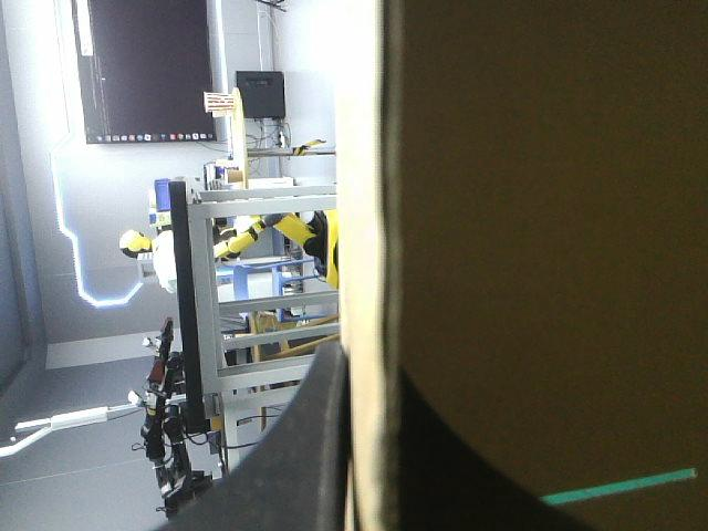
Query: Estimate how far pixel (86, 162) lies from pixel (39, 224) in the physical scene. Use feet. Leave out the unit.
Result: 2.9
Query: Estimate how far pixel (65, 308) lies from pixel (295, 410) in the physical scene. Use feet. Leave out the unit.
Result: 23.9
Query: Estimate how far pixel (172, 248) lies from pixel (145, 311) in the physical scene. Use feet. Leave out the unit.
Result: 15.8
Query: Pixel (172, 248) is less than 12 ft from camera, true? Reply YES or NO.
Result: YES
